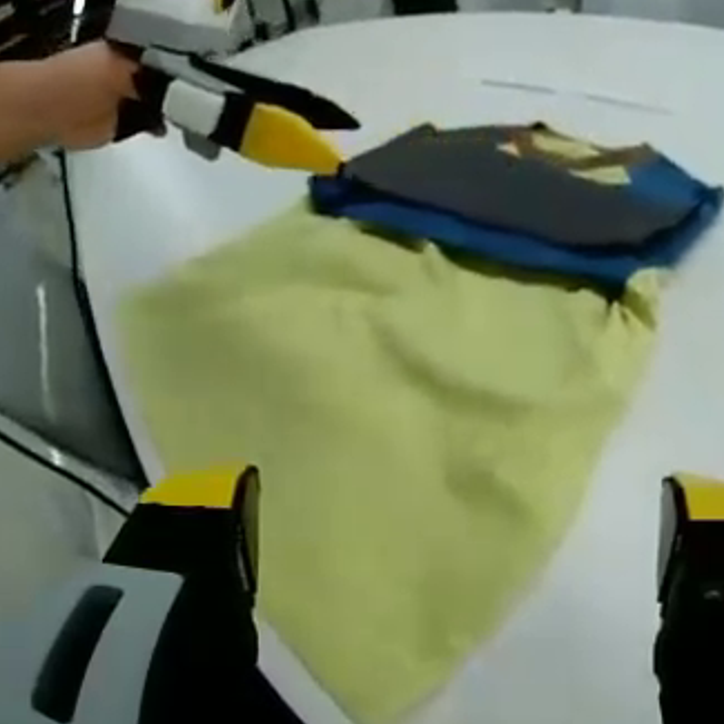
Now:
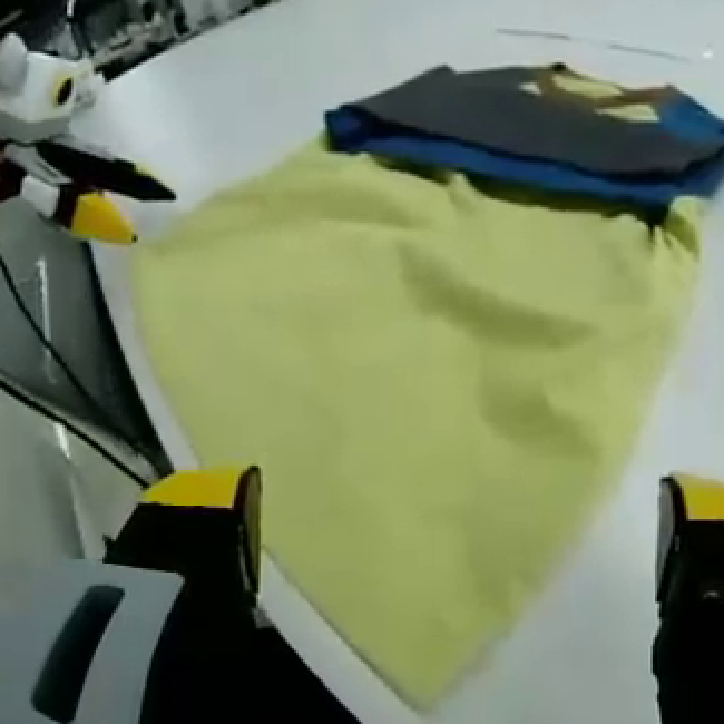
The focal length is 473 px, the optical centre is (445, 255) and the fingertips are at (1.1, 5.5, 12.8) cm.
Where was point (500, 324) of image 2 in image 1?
[457, 397]
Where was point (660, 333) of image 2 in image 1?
[610, 408]
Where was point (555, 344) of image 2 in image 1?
[508, 420]
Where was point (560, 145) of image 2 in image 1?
[530, 214]
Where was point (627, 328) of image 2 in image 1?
[577, 405]
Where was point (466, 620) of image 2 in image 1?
[420, 660]
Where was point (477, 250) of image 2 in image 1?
[443, 323]
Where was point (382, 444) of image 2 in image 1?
[346, 505]
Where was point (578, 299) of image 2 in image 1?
[532, 376]
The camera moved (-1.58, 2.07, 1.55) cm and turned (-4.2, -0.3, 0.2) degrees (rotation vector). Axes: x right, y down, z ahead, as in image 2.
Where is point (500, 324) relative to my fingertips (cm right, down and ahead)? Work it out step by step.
In image 1: (457, 397)
Lens distortion: small
Without the rotation = (457, 397) rotated by (4.2, 0.3, -0.2) degrees = (460, 360)
Shift in x = 460 - 500 = -40 px
Pixels from centre = 460 - 445 = 15 px
Depth = (focal length * move right - pixels from centre * move ahead) / shift = (473 * (-1.58) - 15 * 1.55) / (-40) = (-747.34 - 23.25) / (-40) = -770.59 / (-40) = 19.3 cm
Right of the camera = (x - centre x) * depth / focal length = (500 - 445) * 19.3 / 473 = 2.2 cm
Down from the camera = (y - centre y) * depth / focal length = (324 - 255) * 19.3 / 473 = 2.8 cm
Offset = (right, down, depth) - fingertips = (2.2, 2.8, 19.3) - (1.1, 5.5, 12.8) = (1.1, -2.7, 6.5) cm
If I closed now, would that point be between the fingertips? no
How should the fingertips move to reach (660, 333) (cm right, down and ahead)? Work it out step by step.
In image 1: (610, 408)
Lens distortion: too large to triangulate
Depth ~ 17.8 cm
Right of the camera ~ 8.8 cm
Down from the camera ~ 3.2 cm
Offset = (right, down, depth) - fingertips = (8.8, 3.2, 17.8) - (1.1, 5.5, 12.8) = (7.7, -2.3, 5.0) cm
If I closed now, would that point be between the fingertips? no
